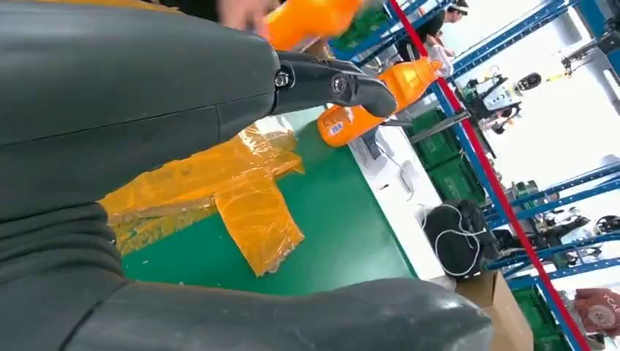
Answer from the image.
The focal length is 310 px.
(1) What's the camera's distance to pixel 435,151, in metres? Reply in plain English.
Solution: The range from the camera to pixel 435,151 is 2.411 metres.
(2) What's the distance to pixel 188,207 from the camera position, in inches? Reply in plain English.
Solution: The distance from the camera to pixel 188,207 is 15.4 inches.
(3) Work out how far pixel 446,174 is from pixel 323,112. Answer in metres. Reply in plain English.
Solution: From pixel 446,174 to pixel 323,112 it is 1.810 metres.
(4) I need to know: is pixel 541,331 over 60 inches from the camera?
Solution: Yes.
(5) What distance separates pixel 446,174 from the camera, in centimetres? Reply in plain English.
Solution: Looking through the camera, pixel 446,174 is about 233.1 centimetres away.
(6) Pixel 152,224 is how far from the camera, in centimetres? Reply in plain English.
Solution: Along the camera's viewing axis, pixel 152,224 is 34.9 centimetres out.
